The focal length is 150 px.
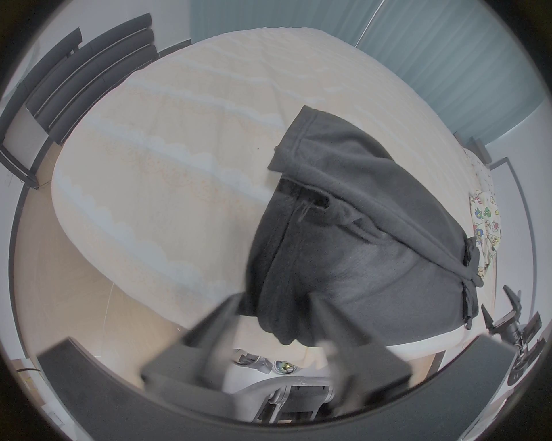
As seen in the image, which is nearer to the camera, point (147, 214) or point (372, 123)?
point (147, 214)

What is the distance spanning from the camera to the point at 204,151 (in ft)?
0.343

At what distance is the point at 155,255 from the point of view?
3.19 inches

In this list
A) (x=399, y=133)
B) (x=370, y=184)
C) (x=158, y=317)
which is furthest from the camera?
(x=399, y=133)

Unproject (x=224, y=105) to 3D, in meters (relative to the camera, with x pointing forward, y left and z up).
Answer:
(0.125, 0.051, 0.118)

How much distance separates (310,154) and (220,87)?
0.136 m

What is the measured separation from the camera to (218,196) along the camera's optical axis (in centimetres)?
9.9

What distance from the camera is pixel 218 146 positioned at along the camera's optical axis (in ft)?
0.358

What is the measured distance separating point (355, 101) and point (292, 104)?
13.5 cm

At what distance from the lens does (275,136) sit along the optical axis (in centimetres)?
12.4

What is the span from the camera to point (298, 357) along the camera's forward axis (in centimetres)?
9.4

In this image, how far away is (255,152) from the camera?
11.5 cm

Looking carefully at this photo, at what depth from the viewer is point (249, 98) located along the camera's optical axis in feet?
0.443

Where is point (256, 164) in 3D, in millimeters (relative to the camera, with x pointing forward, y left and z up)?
(112, 15, 44)

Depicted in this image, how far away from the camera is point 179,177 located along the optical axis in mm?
95

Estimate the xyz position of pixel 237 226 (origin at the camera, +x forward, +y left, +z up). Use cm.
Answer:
(9.7, 2.4, -0.4)

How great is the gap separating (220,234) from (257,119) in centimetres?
11.2

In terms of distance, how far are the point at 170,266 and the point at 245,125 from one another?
0.425 ft

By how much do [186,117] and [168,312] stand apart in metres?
0.164

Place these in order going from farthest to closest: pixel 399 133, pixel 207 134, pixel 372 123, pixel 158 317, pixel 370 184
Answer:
1. pixel 399 133
2. pixel 372 123
3. pixel 370 184
4. pixel 207 134
5. pixel 158 317

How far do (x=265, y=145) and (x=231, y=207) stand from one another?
6.3cm

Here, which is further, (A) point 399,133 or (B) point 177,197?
(A) point 399,133

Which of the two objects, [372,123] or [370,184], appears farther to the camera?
[372,123]
